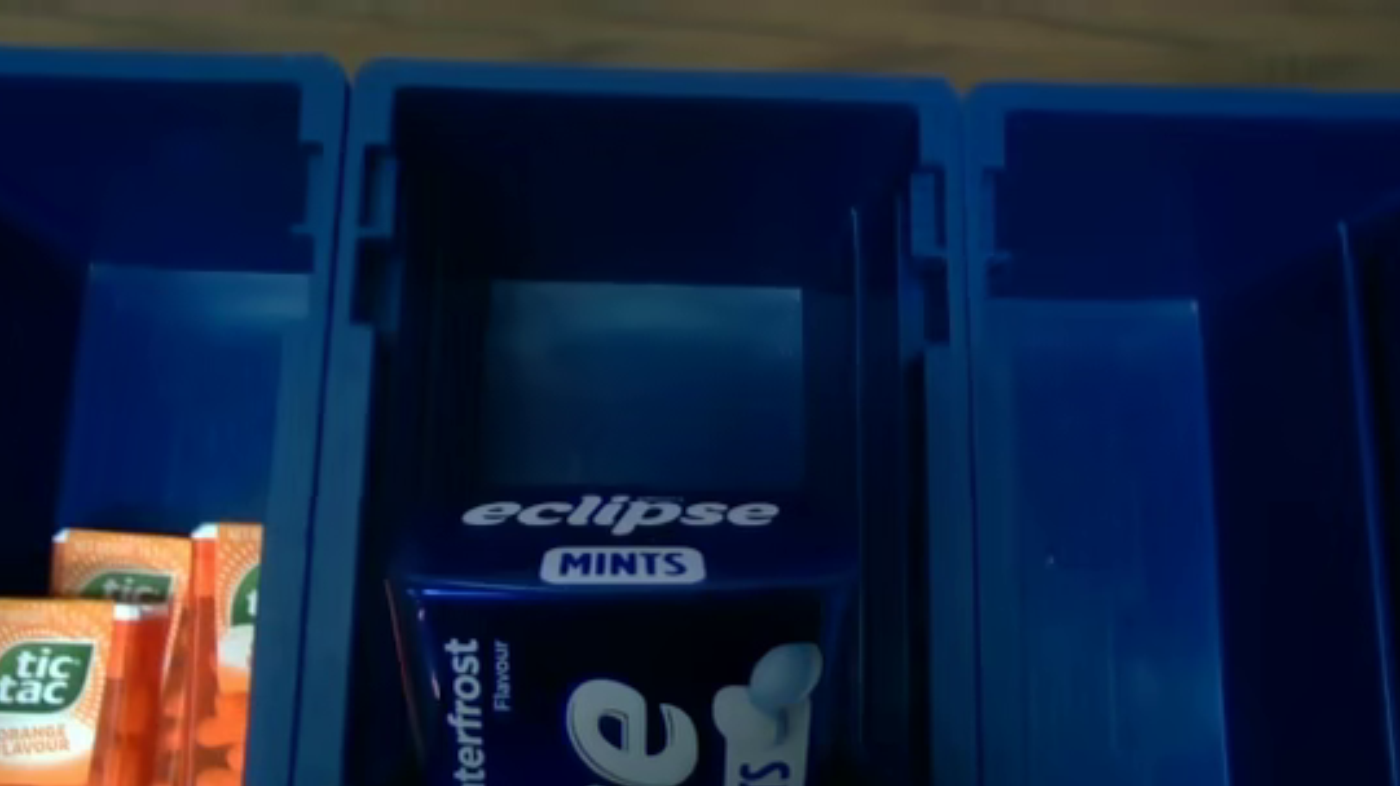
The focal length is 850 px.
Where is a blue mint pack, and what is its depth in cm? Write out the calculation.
Pixel: (617, 619)
Endpoints: (415, 711), (829, 711)
Apparent size = 829 − 415 = 414 px
Actual size ≈ 3.3 cm
Depth = focal length × actual size ÷ apparent size = 850 × 3.3 ÷ 414 = 6.8 cm
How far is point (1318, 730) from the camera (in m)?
0.17
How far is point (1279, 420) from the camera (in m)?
0.19
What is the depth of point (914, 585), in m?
0.13
